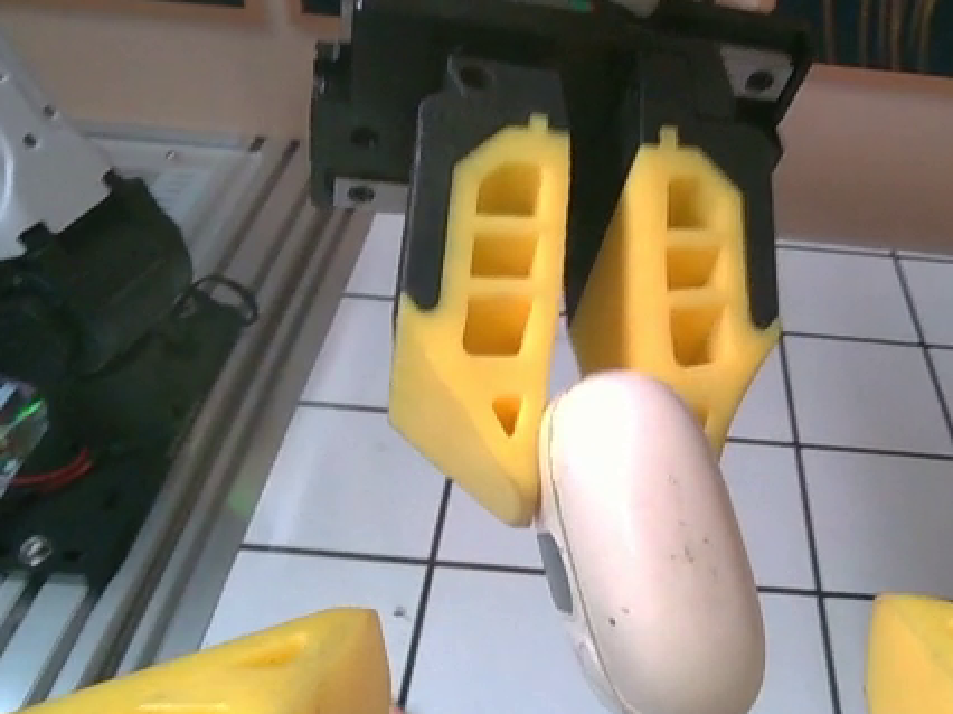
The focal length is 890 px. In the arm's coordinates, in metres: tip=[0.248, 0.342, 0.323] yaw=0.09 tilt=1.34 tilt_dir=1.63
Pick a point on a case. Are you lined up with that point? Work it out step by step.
Case: at (649, 549)
Where the gripper would land if lowered straight down: below the picture
Error right in the picture ≈ 0.005 m
Error up in the picture ≈ 0.018 m
Picture right, in the arm's axes = (cos(yaw), sin(yaw)) = (cos(0.09), sin(0.09)) = (0.996, 0.090)
Picture up, in the arm's axes = (-sin(yaw), cos(yaw)) = (-0.090, 0.996)
Move = error right × picture right + error up × picture up = 0.005 × (0.996, 0.090) + 0.018 × (-0.090, 0.996) = (0.003, 0.018) m
Goal = tip + move = (0.248, 0.342) + (0.003, 0.018) = (0.251, 0.360) m
Length of the move = √(0.003² + 0.018²) = 0.018 m
Lined up (within 0.02 m)? 0.018 < 0.02, so yes
